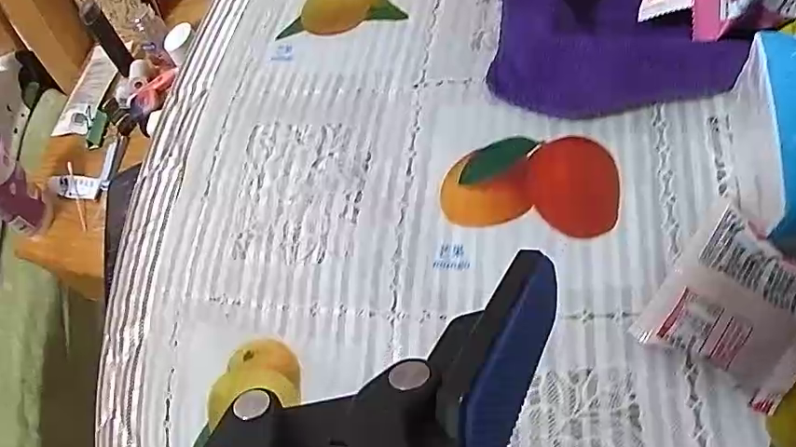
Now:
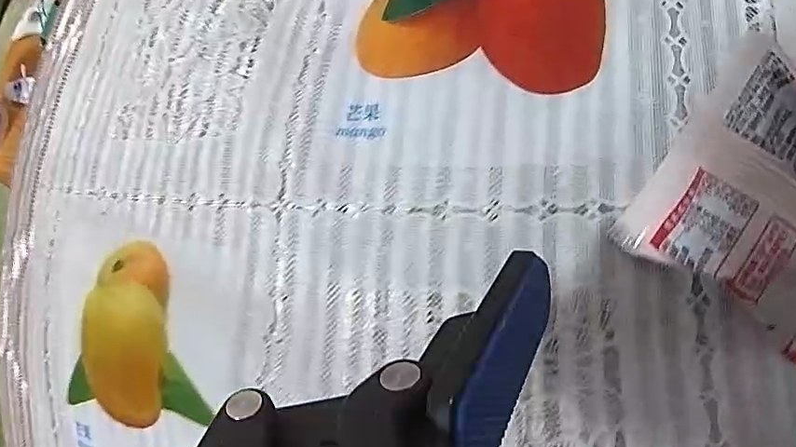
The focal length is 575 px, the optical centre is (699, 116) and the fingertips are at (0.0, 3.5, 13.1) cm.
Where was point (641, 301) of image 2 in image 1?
[652, 374]
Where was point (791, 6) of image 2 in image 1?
[745, 173]
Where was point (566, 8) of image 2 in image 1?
[590, 177]
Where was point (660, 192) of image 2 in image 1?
[661, 303]
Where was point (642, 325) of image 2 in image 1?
[654, 389]
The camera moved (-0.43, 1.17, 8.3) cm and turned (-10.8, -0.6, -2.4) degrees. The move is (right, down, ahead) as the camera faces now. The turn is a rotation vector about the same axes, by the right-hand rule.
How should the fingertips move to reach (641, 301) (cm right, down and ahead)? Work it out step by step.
Same point in image 1: (652, 374)
Lens distortion: too large to triangulate
Estimated depth ≈ 14.5 cm
Right of the camera ≈ -1.5 cm
Down from the camera ≈ 4.9 cm
From the fingertips = (right, down, depth) - fingertips = (-1.5, 4.9, 14.5) - (0.0, 3.5, 13.1) = (-1.5, 1.4, 1.4) cm
Would closing now pinch that exact spot? maybe
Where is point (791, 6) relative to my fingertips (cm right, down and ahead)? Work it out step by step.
Same point in image 1: (745, 173)
Lens distortion: too large to triangulate
Estimated depth ≈ 17.2 cm
Right of the camera = (x - centre x) · depth / focal length = (791 - 699) · 17.2 / 575 = 2.8 cm
Down from the camera = (y - centre y) · depth / focal length = (6 - 116) · 17.2 / 575 = -3.3 cm
From the fingertips = (right, down, depth) - fingertips = (2.8, -3.3, 17.2) - (0.0, 3.5, 13.1) = (2.8, -6.8, 4.1) cm
Would closing now pinch that exact spot? no
